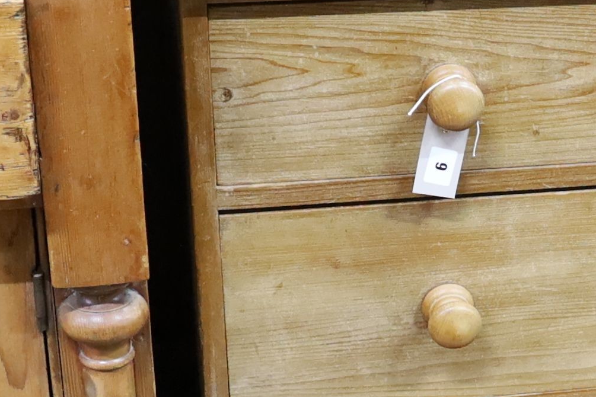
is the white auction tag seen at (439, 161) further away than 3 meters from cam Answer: no
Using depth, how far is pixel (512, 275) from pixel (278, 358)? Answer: 0.2 meters
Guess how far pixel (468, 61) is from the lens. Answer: 2.1 meters
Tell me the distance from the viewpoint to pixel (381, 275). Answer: 2.2 meters
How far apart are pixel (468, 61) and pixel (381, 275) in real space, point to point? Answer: 0.2 meters
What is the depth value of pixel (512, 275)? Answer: 2.2 meters
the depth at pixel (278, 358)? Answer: 2.2 meters
